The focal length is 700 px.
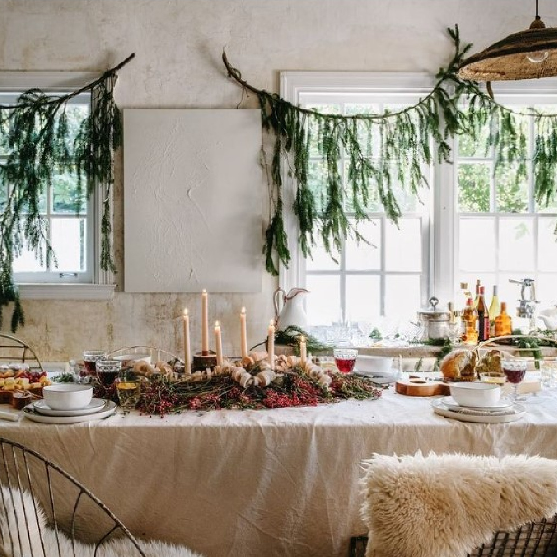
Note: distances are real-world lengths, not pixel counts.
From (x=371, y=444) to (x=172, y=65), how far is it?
290cm

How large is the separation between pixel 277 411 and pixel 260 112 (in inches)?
95.3

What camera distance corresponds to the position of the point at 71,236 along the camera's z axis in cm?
432

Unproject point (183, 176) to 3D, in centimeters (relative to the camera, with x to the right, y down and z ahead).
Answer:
(-57, -61, 416)

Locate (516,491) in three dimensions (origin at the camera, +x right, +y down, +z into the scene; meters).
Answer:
(0.46, 0.42, 1.36)

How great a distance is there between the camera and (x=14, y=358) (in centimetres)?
390

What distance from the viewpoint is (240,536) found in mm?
1994

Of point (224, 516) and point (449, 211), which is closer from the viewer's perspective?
point (224, 516)

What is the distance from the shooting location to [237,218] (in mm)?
4184

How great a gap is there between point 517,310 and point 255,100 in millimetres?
1991

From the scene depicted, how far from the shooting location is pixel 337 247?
4.15 meters

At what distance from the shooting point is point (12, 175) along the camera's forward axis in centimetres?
414

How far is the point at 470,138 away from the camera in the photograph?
4.29m

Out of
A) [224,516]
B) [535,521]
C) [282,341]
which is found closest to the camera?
[535,521]

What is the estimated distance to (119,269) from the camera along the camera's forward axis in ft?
13.8

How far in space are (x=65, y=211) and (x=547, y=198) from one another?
2952mm

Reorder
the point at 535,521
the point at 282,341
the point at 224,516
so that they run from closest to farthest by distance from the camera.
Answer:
the point at 535,521 → the point at 224,516 → the point at 282,341

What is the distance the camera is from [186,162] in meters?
4.16

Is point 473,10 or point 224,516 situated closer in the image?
point 224,516

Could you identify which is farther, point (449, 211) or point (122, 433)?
point (449, 211)

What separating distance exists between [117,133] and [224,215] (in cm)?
79

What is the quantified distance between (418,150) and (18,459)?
2981 millimetres

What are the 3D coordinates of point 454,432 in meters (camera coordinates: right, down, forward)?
(0.52, 0.45, 2.05)
